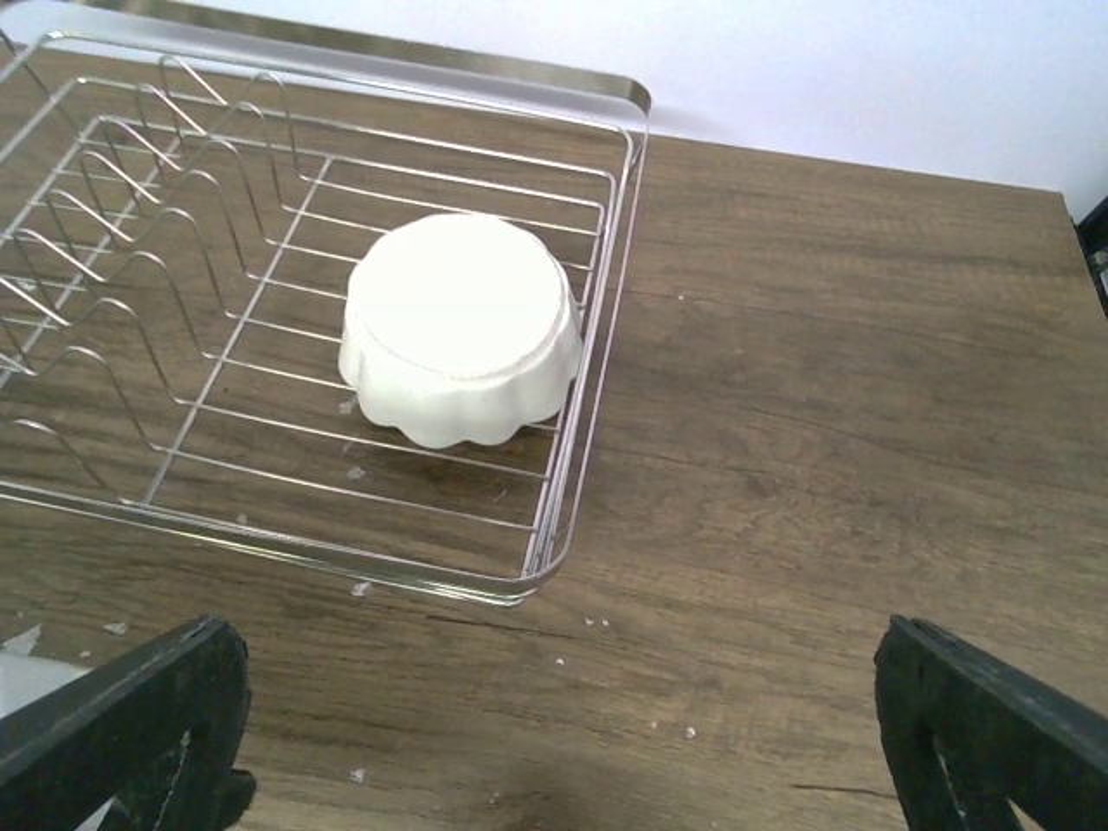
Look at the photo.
1. What would you say the width of the white dish is? Report lengths in m.
0.124
2. Compute the depth of the white dish in camera coordinates. Report lengths in m.
0.341
